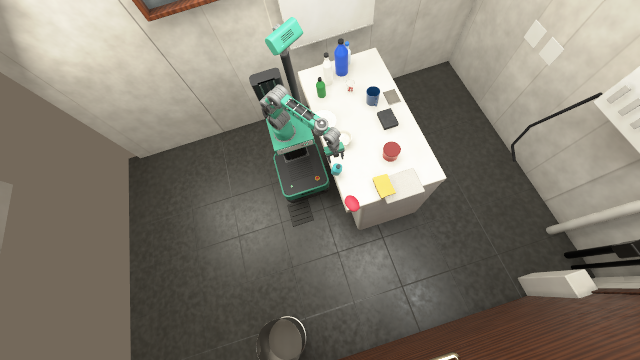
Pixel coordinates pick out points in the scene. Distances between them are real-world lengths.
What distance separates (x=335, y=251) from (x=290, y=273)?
0.471 m

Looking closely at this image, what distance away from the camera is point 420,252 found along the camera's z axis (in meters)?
2.432

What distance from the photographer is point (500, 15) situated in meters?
2.318

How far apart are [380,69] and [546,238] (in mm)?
2112

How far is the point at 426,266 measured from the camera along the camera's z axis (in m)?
2.383

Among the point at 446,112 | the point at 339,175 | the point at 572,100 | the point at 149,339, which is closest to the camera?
the point at 339,175

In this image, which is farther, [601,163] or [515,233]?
[515,233]

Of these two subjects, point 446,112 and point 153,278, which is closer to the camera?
point 153,278

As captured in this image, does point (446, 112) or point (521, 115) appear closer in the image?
point (521, 115)

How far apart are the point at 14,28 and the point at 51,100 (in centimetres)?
64.7

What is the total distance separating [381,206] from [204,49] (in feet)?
6.278

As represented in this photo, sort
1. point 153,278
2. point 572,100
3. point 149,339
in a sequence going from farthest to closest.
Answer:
1. point 153,278
2. point 149,339
3. point 572,100

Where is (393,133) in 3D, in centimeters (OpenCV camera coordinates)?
(52.6, -33.3, 188.5)

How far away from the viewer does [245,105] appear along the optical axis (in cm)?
288.4

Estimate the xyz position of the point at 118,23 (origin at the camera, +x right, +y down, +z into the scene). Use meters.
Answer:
(-1.400, -1.087, 1.830)

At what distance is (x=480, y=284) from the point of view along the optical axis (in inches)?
89.96

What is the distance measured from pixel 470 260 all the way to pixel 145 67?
3.243 meters

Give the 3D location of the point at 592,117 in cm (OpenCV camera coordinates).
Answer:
(192.2, -44.1, 185.8)

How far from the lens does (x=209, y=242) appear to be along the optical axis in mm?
2674

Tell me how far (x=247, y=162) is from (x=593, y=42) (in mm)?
2971

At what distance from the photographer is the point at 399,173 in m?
1.748

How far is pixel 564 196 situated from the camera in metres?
2.265

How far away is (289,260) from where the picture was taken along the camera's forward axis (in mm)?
2526
